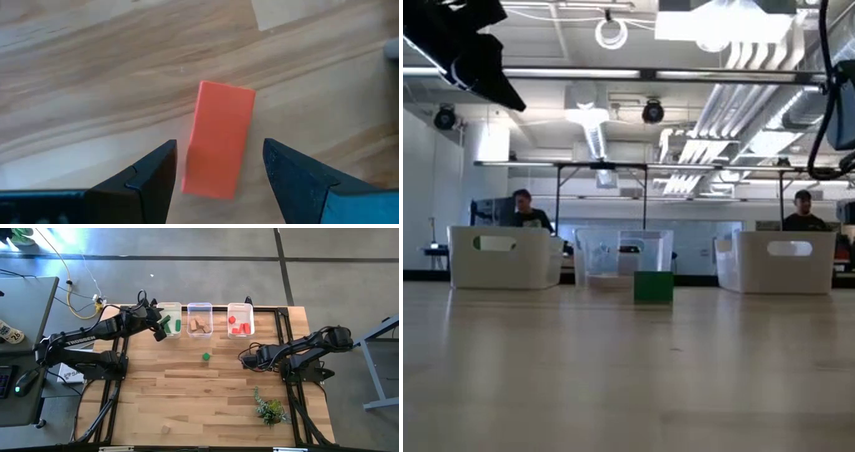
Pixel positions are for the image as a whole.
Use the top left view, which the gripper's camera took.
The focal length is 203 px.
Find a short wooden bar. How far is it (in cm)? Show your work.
Pixel: (217, 140)
Edge pixels: (208, 196), (228, 85)
Span in the image = √((228 - 208)² + (196 - 85)²) = 113 px
Physical span ≈ 5.7 cm
Depth = focal length · physical span / span in the image = 203 · 5.7 / 113 = 10.2 cm
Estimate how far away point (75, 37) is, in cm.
11.5
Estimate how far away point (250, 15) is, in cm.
11.5
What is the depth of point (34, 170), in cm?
12.3
